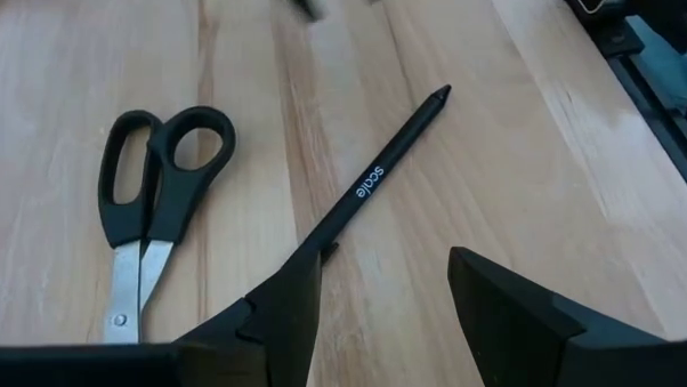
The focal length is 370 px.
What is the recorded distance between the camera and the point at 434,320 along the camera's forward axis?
0.498ft

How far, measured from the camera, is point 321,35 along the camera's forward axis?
22.9cm

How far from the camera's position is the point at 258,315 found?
2.61 inches

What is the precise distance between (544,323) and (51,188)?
9.13 inches

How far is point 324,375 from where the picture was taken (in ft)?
0.480

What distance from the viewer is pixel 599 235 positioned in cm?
16.2

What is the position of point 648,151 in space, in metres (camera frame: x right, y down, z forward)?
(0.150, -0.021, 0.178)

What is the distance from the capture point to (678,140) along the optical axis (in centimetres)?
18.1

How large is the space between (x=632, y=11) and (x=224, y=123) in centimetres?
22.7

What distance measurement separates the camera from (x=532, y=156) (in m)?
0.182

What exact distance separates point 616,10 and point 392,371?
0.738ft

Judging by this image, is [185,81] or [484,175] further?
[185,81]

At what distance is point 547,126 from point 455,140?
0.048m

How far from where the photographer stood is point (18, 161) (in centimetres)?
20.4

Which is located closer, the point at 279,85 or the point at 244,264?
the point at 244,264

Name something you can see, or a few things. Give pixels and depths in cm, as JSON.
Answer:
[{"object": "black pen", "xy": [373, 180], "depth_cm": 17.7}, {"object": "scissors", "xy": [145, 209], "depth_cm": 17.7}]

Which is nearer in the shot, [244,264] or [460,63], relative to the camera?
[244,264]

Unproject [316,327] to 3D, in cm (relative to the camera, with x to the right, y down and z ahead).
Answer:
(-0.7, 3.5, 9.6)
